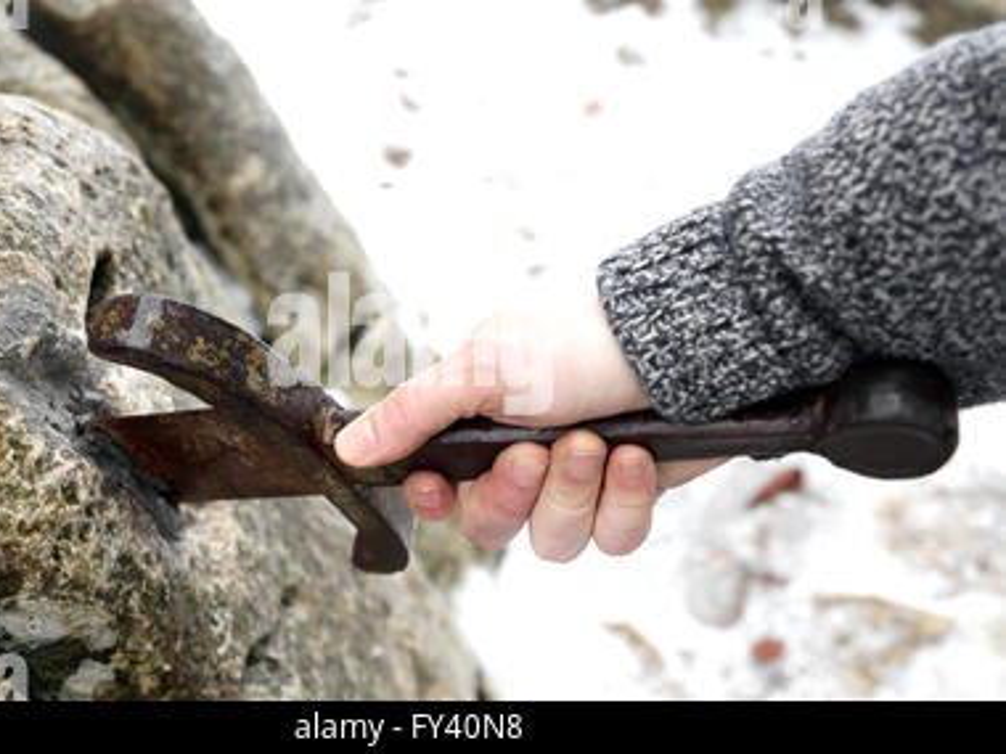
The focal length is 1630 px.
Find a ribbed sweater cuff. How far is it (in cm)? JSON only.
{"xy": [716, 313], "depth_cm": 68.3}
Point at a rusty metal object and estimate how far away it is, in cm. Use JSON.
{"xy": [303, 424], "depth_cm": 73.9}
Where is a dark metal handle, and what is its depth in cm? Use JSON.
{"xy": [782, 427], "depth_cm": 66.8}
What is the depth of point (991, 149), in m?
0.63
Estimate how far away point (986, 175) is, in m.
0.63
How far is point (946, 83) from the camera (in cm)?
63.2
